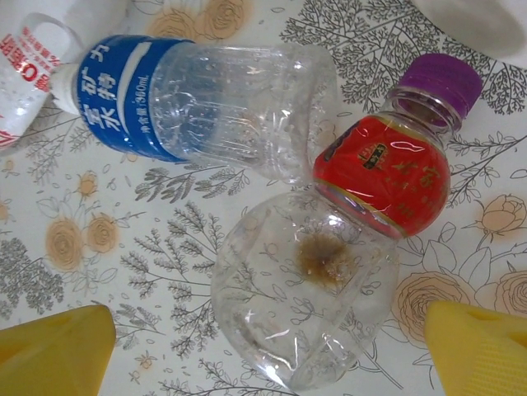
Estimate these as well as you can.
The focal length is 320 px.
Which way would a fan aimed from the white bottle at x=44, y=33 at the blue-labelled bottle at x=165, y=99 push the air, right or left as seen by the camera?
Right.
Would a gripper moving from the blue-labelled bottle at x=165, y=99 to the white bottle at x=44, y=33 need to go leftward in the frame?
Yes.
